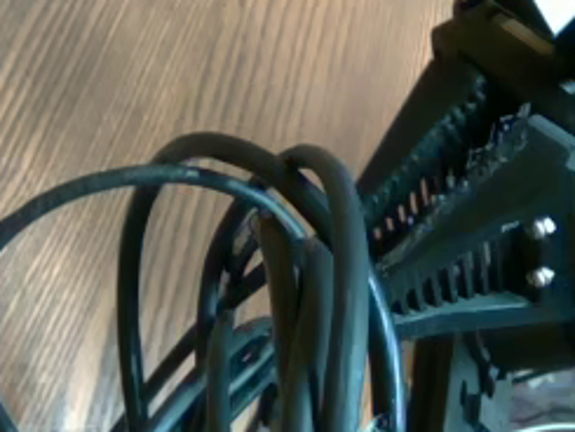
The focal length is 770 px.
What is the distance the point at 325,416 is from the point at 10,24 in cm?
25.0

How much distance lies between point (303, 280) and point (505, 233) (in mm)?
105

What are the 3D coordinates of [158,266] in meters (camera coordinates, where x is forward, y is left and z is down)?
(0.320, 0.053, 0.021)

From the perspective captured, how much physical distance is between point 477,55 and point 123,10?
0.185m

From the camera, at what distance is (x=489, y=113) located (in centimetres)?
20.6

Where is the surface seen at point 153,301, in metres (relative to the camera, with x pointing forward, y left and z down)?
(0.314, 0.054, 0.035)

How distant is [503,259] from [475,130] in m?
0.037

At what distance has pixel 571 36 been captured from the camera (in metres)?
0.190

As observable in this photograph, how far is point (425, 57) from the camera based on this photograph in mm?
547

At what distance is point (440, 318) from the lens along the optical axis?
0.643ft

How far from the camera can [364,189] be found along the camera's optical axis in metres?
0.204

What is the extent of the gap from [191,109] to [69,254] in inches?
3.87

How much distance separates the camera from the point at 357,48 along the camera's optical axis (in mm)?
478

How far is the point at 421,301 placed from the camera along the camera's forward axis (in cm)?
19.3

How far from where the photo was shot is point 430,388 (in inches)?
16.46

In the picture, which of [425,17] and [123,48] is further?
[425,17]

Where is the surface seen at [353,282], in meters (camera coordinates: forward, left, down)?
(0.095, -0.008, 0.008)

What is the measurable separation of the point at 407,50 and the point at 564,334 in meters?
0.229

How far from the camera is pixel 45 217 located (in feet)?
0.936
